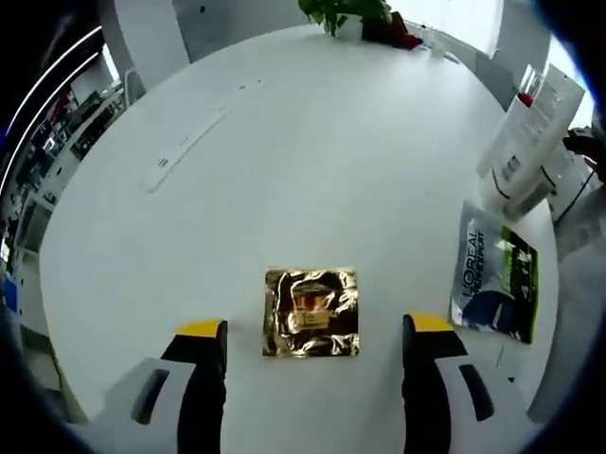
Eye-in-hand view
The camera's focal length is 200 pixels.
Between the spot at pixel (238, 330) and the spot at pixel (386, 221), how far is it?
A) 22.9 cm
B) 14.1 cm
B
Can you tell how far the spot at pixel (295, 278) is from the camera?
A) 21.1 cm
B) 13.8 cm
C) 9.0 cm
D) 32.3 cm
B
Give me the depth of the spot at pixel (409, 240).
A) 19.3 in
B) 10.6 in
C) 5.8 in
C
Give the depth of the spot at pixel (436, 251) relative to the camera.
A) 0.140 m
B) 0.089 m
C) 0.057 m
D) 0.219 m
A
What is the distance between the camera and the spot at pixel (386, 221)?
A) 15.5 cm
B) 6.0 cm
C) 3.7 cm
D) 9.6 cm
A
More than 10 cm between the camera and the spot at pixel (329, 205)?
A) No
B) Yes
B
